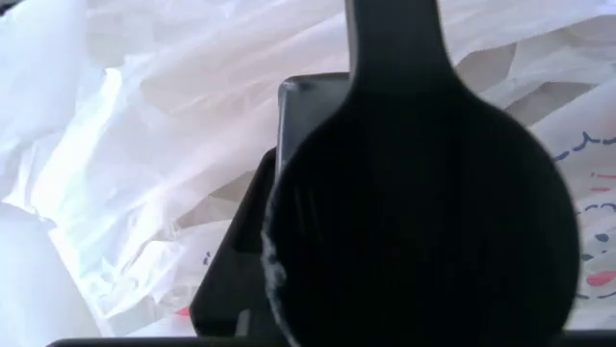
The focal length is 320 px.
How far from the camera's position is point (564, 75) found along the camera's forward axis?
17.4cm

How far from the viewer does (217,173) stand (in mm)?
184

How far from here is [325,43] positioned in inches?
6.68

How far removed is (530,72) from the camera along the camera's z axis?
0.597 ft
